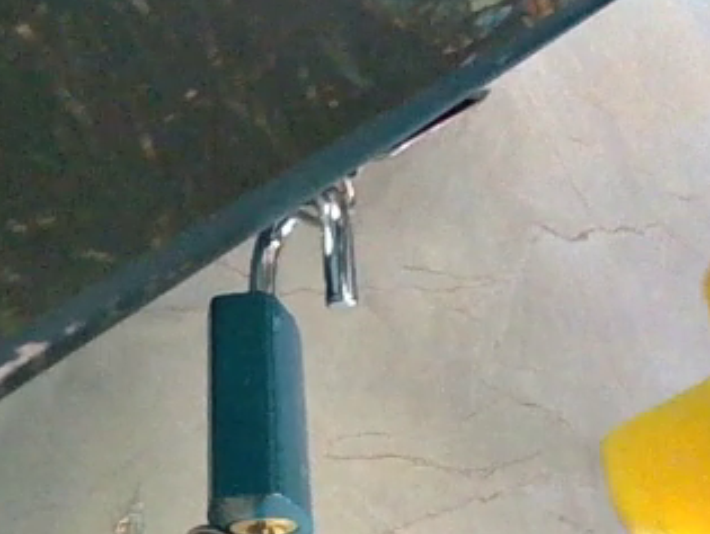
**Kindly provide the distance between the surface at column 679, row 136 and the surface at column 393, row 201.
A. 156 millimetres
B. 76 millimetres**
A.

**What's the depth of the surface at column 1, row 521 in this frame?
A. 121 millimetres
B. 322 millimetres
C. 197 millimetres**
A.

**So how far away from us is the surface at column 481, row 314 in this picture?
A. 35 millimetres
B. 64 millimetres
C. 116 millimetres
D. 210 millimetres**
D.

